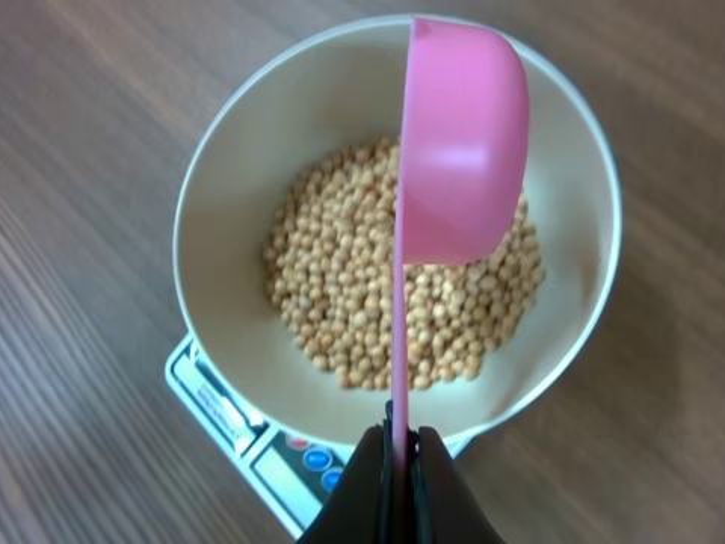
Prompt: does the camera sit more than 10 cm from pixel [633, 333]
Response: yes

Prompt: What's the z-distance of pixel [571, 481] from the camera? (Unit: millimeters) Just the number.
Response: 232

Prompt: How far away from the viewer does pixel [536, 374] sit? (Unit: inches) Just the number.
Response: 6.4

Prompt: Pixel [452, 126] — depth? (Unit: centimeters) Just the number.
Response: 11.4

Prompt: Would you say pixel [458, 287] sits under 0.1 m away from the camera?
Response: no

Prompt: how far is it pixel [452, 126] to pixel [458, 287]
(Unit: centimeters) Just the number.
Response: 11.3

